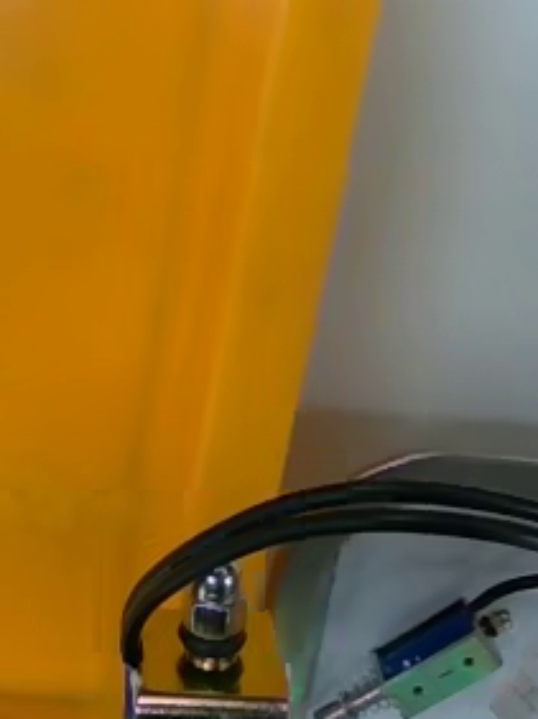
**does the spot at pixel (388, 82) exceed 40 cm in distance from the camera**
No.

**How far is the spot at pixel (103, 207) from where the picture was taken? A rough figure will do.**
Approx. 22 cm.

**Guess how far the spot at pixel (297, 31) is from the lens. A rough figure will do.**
Approx. 15 cm.

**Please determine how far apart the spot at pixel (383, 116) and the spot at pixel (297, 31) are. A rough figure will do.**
Approx. 8 cm.

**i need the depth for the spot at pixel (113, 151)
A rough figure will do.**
Approx. 22 cm.

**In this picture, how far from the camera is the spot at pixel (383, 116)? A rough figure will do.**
Approx. 23 cm.

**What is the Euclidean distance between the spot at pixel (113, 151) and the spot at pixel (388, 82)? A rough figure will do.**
Approx. 6 cm.

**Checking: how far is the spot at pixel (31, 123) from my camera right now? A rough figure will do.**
Approx. 21 cm.

